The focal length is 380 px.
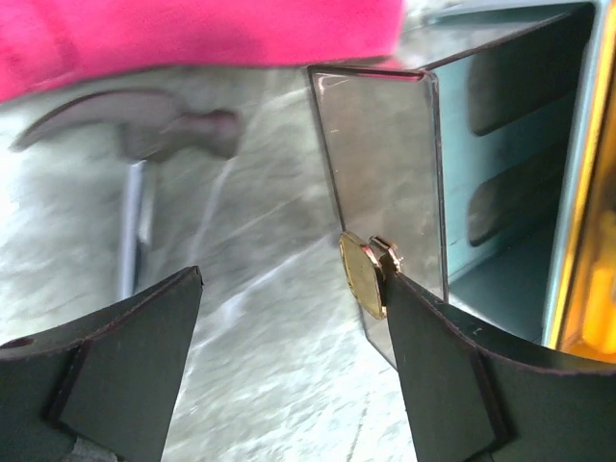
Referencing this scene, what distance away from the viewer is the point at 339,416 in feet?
0.838

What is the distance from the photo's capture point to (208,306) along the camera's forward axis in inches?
6.75

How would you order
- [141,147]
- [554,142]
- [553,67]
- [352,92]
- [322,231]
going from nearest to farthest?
1. [141,147]
2. [352,92]
3. [322,231]
4. [553,67]
5. [554,142]

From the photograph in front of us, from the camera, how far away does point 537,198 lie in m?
0.261

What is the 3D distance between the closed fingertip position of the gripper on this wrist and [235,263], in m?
0.033

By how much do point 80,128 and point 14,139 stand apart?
18mm

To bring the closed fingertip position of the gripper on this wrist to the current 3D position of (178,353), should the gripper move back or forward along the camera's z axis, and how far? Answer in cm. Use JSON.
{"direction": "back", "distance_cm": 2.5}

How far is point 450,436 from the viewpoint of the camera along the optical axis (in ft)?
0.269

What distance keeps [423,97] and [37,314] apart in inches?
7.46

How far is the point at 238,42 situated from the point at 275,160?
0.166 feet

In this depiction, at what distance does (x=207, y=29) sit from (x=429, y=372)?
0.384ft

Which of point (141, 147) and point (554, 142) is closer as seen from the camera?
point (141, 147)

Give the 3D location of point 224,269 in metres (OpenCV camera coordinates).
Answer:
(-0.036, 0.016, 0.168)

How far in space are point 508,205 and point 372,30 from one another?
0.552ft

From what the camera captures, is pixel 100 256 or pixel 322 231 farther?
pixel 322 231

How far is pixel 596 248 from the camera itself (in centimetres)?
14.7

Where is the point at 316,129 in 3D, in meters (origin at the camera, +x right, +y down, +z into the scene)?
(0.004, -0.045, 0.163)

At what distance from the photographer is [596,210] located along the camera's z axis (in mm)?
140

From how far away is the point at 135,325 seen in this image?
0.094m

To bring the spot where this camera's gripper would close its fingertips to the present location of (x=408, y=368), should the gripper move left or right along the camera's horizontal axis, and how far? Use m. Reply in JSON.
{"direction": "right", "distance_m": 0.037}

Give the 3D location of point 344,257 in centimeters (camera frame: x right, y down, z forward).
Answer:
(1.9, 1.2, 19.1)

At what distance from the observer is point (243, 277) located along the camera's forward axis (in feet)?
0.573

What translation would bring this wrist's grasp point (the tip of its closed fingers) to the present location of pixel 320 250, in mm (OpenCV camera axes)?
(13, -9, 41)

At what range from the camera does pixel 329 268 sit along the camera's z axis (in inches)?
7.79

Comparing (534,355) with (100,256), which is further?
(100,256)

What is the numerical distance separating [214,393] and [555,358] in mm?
167

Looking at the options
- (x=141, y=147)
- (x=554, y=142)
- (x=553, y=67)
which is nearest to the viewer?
(x=141, y=147)
